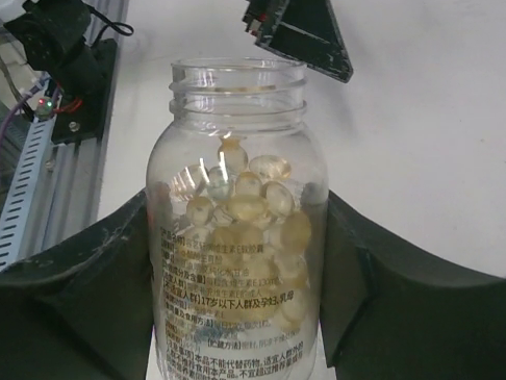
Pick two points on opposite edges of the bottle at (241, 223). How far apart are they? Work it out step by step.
Real size: about 4.8 cm
Opposite edges: (149, 223), (325, 223)
Size in pixels = 325 - 149 = 176 px
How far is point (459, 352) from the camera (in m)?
0.052
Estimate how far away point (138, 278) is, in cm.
10.4
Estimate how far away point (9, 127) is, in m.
0.594
